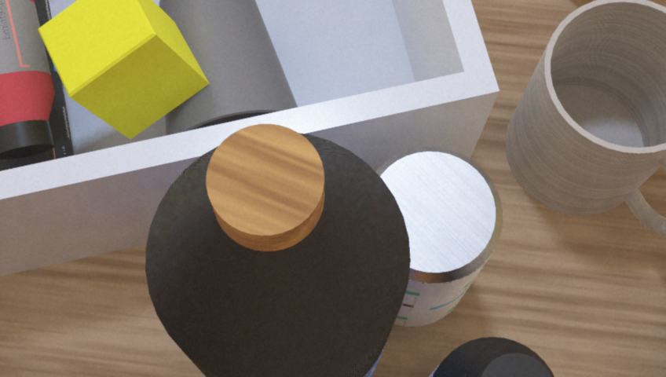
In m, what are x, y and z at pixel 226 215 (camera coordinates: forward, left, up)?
(0.239, 0.027, -0.007)

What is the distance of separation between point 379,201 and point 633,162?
0.218 m

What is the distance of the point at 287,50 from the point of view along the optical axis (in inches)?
23.36

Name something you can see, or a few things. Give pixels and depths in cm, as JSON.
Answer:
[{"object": "bottle", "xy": [279, 258], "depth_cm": 25.9}]

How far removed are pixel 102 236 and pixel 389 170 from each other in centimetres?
17.6

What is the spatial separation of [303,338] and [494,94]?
0.216 m

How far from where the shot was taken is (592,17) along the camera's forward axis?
0.502 meters

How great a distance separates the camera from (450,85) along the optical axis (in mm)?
460

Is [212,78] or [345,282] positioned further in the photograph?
[212,78]

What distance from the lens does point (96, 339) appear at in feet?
1.768

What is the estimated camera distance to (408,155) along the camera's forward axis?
1.464ft

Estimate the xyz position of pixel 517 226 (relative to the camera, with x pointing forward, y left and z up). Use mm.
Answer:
(563, -109, -22)

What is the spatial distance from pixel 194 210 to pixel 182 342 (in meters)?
0.049

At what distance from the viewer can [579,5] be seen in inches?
23.84

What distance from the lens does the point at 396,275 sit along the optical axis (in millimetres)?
306

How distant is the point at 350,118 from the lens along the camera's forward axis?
0.453m

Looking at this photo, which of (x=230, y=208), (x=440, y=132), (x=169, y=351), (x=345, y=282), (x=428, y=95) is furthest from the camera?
(x=169, y=351)

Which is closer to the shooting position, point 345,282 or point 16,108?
point 345,282
